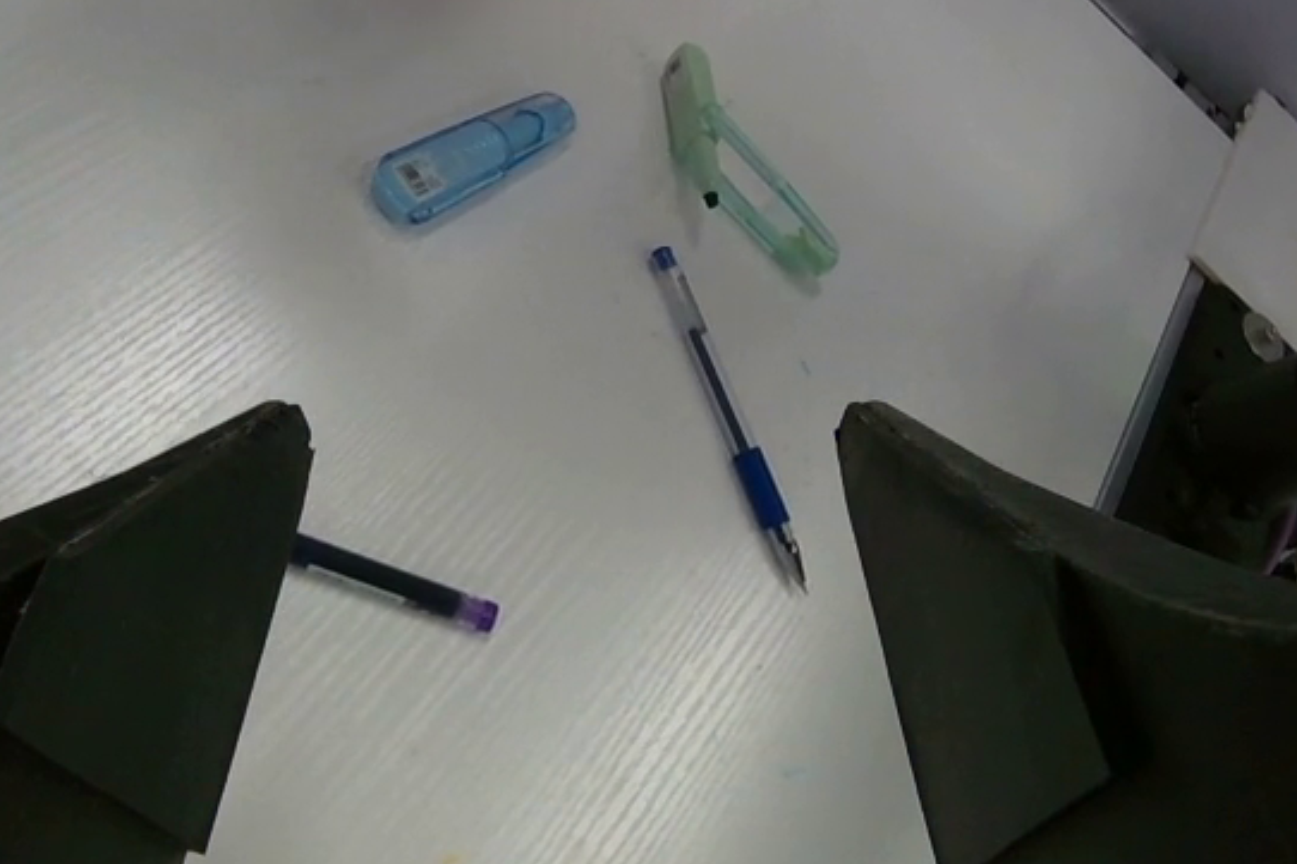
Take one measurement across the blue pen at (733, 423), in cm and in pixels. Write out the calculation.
True size ≈ 13.6 cm
Opposite edges: (659, 250), (804, 589)
Size in pixels = sqrt((804 - 659)^2 + (589 - 250)^2) = 369 px
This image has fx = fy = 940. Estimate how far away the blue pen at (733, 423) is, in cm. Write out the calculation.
Distance = focal length * true size / size in pixels = 940 * 13.6 / 369 = 34.6 cm
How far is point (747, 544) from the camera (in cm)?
33.5
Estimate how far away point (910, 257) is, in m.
0.424
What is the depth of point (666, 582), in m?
0.317
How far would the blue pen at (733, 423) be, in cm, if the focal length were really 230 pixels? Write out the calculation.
Distance = focal length * true size / size in pixels = 230 * 13.6 / 369 = 8.5 cm
